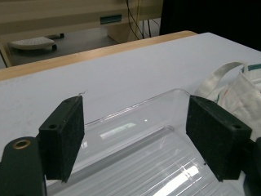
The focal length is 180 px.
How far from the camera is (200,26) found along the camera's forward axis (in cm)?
130.4

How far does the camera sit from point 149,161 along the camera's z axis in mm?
248

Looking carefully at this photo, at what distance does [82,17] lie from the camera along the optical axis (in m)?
1.364

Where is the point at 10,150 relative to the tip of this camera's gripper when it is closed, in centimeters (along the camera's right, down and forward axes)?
(-4.3, 1.1, -5.5)

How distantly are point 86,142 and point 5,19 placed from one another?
1261 millimetres

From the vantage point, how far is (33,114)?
11.83 inches

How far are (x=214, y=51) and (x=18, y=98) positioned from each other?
1.760ft

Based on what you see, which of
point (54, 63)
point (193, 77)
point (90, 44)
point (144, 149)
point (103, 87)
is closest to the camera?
point (144, 149)

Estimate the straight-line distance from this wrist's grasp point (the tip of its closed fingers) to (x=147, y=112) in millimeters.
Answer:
186

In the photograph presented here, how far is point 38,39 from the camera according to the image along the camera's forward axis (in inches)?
66.50

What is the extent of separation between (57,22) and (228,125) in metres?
1.462

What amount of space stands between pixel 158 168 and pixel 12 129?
0.771ft

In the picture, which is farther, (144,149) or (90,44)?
(90,44)

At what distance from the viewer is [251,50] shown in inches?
22.43

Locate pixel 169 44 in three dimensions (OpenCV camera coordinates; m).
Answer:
(0.123, -0.171, 0.575)

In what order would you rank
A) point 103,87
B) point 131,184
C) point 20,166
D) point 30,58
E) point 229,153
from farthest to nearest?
point 30,58
point 103,87
point 131,184
point 229,153
point 20,166

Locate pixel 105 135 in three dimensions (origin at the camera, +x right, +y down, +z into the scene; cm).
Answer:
(-3.9, 6.0, 27.6)

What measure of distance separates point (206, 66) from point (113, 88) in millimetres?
262

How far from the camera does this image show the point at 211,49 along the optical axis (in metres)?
0.562

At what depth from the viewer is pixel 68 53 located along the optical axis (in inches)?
67.48

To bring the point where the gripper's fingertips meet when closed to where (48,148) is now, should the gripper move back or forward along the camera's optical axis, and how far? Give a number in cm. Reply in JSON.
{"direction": "back", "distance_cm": 4.7}

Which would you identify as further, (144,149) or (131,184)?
(144,149)

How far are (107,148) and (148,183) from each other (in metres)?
0.074

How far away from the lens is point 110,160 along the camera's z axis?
0.799 ft

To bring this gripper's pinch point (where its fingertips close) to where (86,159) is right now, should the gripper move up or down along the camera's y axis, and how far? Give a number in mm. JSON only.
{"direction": "down", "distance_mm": 78}

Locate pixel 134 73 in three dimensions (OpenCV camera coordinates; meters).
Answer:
(0.010, -0.057, 0.424)

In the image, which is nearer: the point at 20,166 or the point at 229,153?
the point at 20,166
